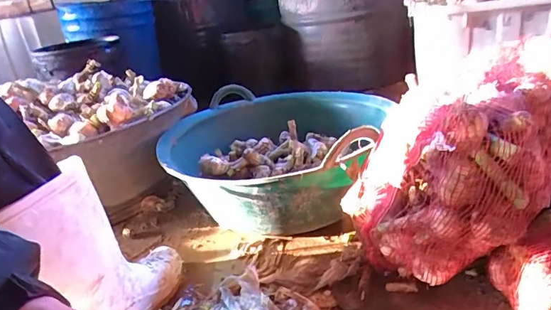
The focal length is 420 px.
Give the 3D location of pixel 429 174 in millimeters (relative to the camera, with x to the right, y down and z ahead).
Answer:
(196, 25, 529)

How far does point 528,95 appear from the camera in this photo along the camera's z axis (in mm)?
520

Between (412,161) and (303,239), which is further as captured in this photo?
(303,239)

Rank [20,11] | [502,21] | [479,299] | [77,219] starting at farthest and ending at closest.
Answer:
[20,11] > [502,21] > [479,299] > [77,219]

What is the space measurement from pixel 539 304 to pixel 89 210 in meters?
0.57

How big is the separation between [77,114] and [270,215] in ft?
1.58

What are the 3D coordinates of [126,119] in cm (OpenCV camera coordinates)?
(-31.4, -7.5, 87.5)

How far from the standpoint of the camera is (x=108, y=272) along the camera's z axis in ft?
1.84

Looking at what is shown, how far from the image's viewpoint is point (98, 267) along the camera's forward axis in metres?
0.55

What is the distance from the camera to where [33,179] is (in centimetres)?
48.2

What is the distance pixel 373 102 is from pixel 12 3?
138.9cm

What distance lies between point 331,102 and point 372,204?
52.6 centimetres

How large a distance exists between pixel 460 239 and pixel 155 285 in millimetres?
454

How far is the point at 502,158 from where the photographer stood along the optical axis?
18.23 inches

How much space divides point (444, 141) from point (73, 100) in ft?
2.75

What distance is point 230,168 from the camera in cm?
91.5

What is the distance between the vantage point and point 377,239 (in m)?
0.66

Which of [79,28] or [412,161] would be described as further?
[79,28]

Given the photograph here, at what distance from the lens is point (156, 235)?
0.89 meters

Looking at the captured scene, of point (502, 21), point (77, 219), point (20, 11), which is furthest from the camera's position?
point (20, 11)

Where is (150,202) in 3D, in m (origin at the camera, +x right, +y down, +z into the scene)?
(-0.295, 0.113, 0.986)

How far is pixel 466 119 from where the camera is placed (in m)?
0.45

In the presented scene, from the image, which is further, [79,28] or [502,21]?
[79,28]
